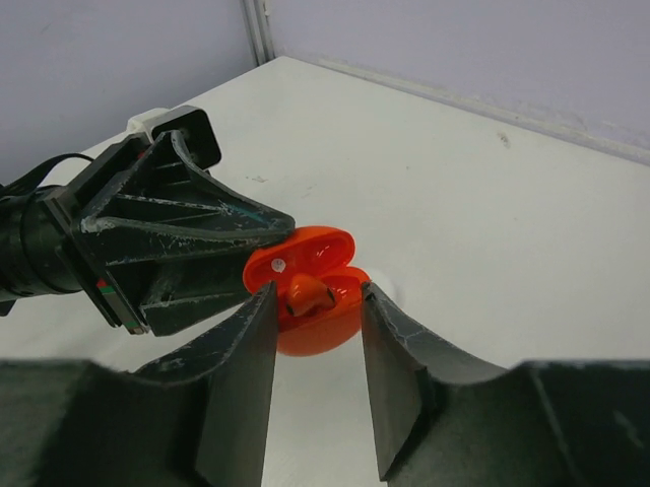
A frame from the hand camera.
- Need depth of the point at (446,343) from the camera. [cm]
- about 9.0 centimeters
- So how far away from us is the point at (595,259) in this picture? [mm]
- about 333 millimeters
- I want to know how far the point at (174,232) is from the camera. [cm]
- about 15.3 centimeters
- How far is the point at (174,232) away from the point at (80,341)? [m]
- about 0.248 meters
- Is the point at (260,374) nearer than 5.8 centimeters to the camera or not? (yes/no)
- no
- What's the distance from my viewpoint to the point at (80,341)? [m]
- about 0.333 meters
